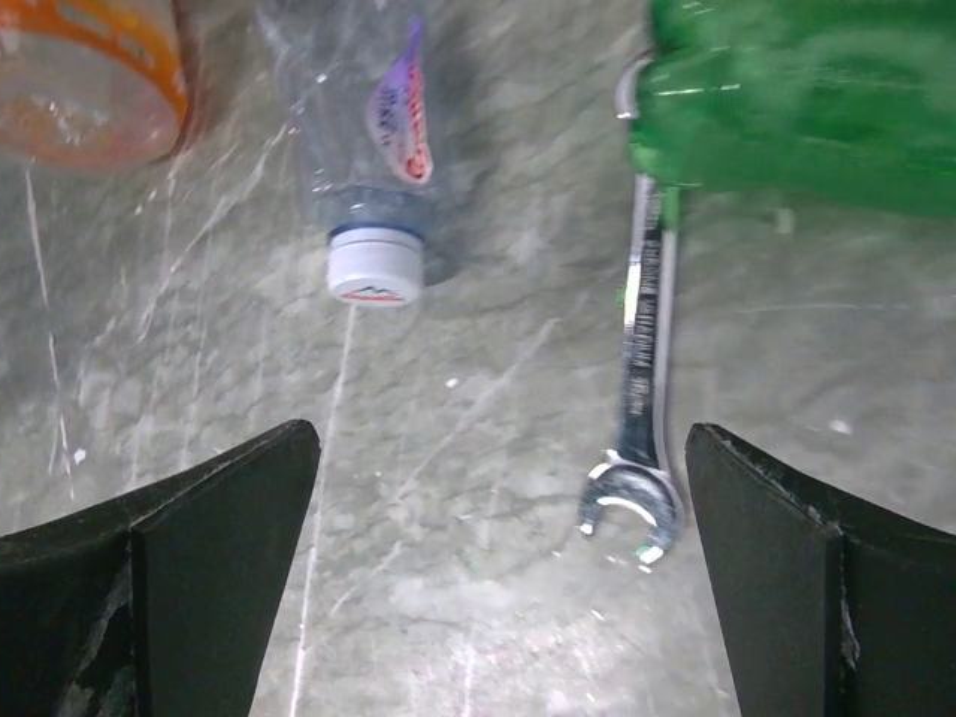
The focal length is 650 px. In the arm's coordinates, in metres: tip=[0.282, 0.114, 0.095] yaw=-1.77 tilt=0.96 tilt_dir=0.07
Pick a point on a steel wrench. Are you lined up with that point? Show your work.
Steel wrench: at (641, 389)
Where the gripper would land if lowered vertically: (596, 418)
Offset right in the image ≈ 0.016 m
Offset up in the image ≈ 0.010 m
Image right, in the arm's axes = (cos(yaw), sin(yaw)) = (cos(-1.77), sin(-1.77)) = (-0.198, -0.980)
Image up, in the arm's axes = (-sin(yaw), cos(yaw)) = (0.980, -0.198)
Move = offset right · image right + offset up · image up = 0.016 · (-0.198, -0.980) + 0.010 · (0.980, -0.198) = (0.007, -0.018) m
New position = tip + move = (0.282, 0.114) + (0.007, -0.018) = (0.289, 0.096) m
Distance to move = √(0.007² + (-0.018)²) = 0.019 m
Lined up (within 0.02 m)? 0.019 < 0.02, so yes
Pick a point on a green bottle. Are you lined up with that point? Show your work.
Green bottle: at (898, 97)
Where the gripper would land if lowered vertically: (596, 418)
Offset right in the image ≈ 0.088 m
Offset up in the image ≈ 0.080 m
Image right, in the arm's axes = (cos(yaw), sin(yaw)) = (cos(-1.77), sin(-1.77)) = (-0.198, -0.980)
Image up, in the arm's axes = (-sin(yaw), cos(yaw)) = (0.980, -0.198)
Move = offset right · image right + offset up · image up = 0.088 · (-0.198, -0.980) + 0.080 · (0.980, -0.198) = (0.061, -0.102) m
New position = tip + move = (0.282, 0.114) + (0.061, -0.102) = (0.343, 0.012) m
Distance to move = √(0.061² + (-0.102)²) = 0.119 m
Lined up (within 0.02 m)? 0.119 ≥ 0.02, so no
